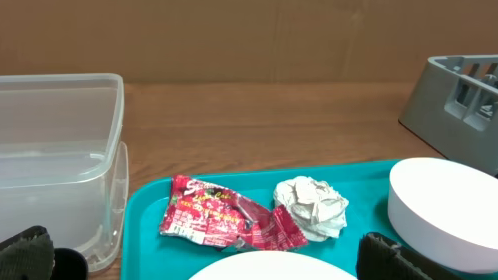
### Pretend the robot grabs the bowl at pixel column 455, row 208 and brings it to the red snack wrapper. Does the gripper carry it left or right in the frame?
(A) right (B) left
B

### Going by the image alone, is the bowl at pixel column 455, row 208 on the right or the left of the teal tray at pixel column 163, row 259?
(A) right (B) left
A

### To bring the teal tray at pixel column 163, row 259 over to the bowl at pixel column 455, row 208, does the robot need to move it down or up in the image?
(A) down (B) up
B

